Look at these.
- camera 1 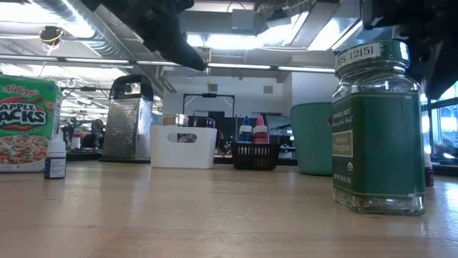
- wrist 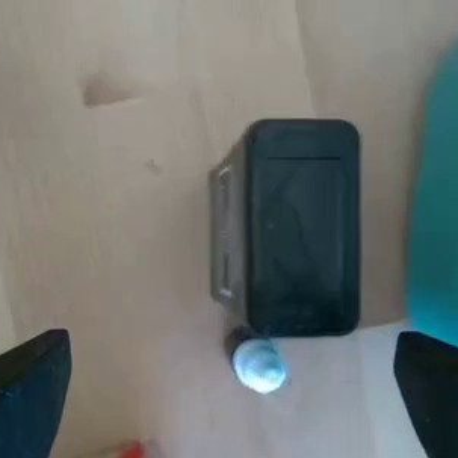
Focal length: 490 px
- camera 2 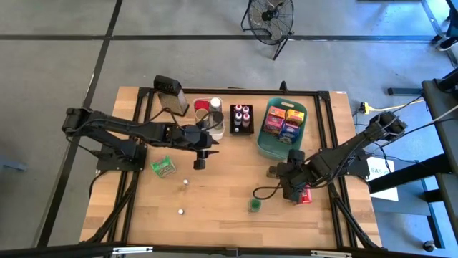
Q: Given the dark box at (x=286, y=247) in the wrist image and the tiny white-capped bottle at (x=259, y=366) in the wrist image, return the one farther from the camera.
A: the tiny white-capped bottle
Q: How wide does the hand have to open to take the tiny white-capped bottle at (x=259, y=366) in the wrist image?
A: 18 millimetres
